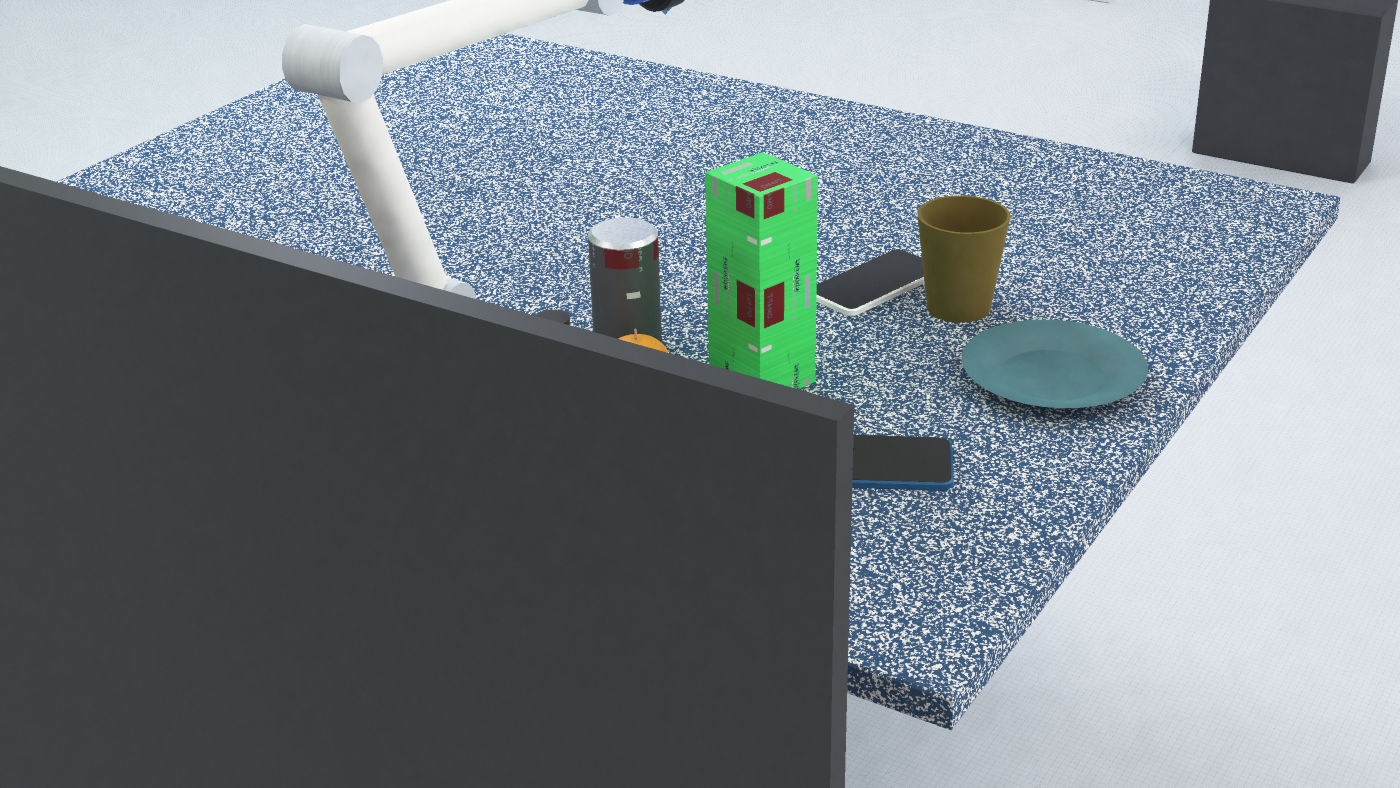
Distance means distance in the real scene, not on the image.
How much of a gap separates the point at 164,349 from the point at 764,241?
1.794ft

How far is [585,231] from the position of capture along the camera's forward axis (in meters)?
2.053

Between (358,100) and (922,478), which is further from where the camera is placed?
(922,478)

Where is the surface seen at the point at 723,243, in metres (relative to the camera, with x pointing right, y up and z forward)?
(0.021, 0.134, 1.675)

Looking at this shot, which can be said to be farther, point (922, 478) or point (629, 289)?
point (629, 289)

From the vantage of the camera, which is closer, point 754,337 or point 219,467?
point 219,467

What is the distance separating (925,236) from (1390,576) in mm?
1239

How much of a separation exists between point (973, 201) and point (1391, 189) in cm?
232.2

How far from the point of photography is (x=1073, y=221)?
2.051 metres

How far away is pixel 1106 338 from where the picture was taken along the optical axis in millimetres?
1786

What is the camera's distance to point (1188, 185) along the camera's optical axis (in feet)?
6.984

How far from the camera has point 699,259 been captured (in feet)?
6.518

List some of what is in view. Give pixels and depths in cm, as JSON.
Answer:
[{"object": "cup", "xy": [961, 255], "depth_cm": 180.4}, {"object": "plate", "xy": [1054, 363], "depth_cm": 176.8}]

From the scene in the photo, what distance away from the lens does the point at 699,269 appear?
77.40 inches

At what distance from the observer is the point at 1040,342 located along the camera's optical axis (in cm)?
179.7

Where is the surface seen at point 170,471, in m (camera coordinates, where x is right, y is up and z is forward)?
(-0.387, -0.057, 1.376)

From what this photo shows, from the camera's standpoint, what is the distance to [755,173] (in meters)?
1.656

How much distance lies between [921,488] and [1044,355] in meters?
0.266
